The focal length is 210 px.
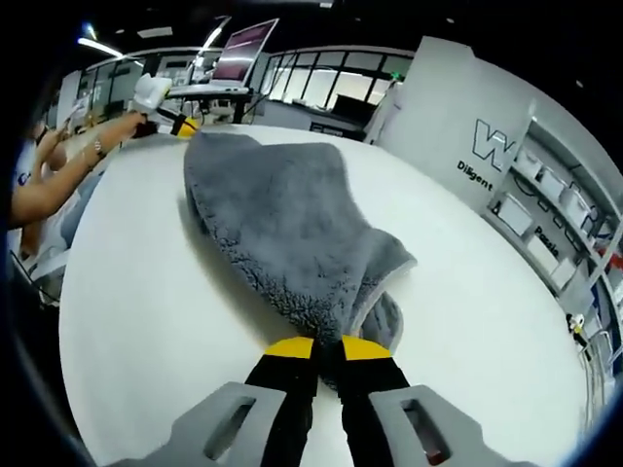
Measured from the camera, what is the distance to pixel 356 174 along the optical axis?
46.7 cm

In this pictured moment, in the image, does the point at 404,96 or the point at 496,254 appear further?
the point at 404,96

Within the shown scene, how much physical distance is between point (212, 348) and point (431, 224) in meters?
0.425

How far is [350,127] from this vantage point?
234.7cm

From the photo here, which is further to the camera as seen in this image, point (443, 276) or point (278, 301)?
point (443, 276)

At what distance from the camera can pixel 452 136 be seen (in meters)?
1.951

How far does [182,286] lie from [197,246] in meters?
0.045

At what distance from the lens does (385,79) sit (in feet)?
9.093

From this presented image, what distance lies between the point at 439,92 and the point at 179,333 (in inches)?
120.40

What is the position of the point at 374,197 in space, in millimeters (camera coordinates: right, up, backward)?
(98, 85, -379)

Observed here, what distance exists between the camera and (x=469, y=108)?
5.384 feet

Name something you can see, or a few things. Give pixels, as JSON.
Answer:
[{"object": "laptop", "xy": [234, 53]}, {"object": "towel", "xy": [282, 224]}]

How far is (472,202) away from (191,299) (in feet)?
8.999

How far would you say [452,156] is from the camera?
80.37 inches

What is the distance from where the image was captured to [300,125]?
7.015ft

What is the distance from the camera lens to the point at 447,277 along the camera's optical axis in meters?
0.250

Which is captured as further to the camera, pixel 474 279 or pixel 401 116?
pixel 401 116

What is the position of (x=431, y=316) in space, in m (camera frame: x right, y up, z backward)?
(0.112, -0.077, -0.183)
